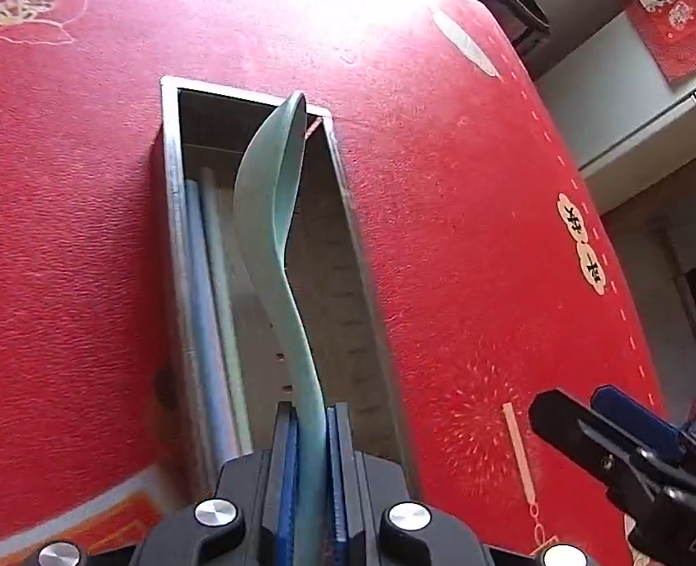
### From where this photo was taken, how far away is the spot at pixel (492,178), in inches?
16.9 inches, roughly.

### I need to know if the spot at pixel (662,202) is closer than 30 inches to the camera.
No

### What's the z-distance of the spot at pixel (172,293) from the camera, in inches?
Its depth is about 7.2 inches.

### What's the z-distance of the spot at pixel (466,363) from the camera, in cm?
Estimated at 31.4 centimeters.

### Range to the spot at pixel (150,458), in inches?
The spot at pixel (150,458) sits about 7.3 inches away.

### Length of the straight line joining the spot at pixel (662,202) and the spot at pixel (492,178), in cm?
Around 201.3 centimeters, point to point.

